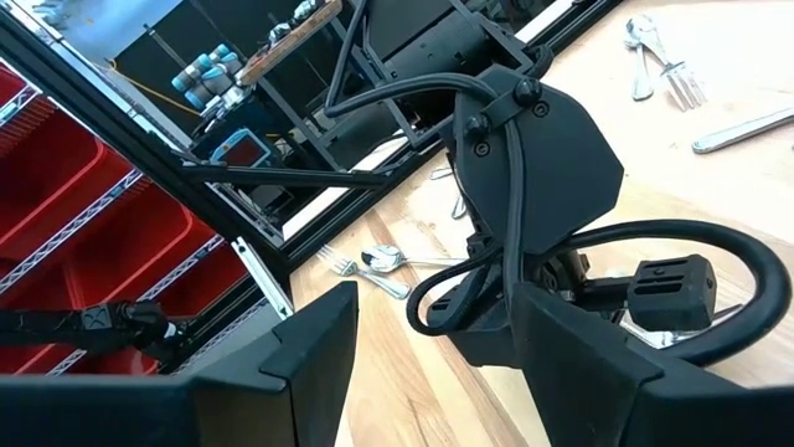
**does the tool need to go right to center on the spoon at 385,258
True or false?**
false

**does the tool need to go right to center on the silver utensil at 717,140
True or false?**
true

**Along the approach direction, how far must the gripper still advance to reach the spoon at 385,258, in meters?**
0.375 m

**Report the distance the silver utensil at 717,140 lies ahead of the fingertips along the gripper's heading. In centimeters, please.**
27.1 cm

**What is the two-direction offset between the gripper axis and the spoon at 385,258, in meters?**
left 0.029 m, down 0.167 m

